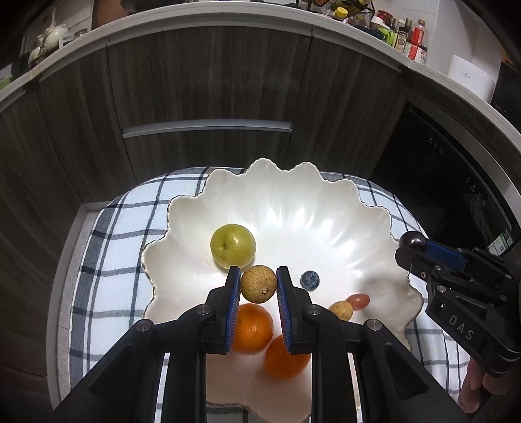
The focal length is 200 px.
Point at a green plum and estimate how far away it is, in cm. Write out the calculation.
Location: (232, 244)
Opposite edges: (210, 247), (255, 244)
Span in the image = √((255 - 210)² + (247 - 244)²) = 45 px
True span ≈ 4.6 cm
Depth = focal length · true span / span in the image = 200 · 4.6 / 45 = 20.4 cm
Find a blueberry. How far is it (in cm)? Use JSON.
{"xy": [310, 279], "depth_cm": 20.7}
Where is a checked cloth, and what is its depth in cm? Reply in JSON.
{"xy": [113, 291], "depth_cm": 18.0}
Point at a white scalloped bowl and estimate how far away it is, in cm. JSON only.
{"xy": [306, 222], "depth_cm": 26.6}
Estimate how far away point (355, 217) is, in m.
0.24
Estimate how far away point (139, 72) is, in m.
0.37
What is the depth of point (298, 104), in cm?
54.7
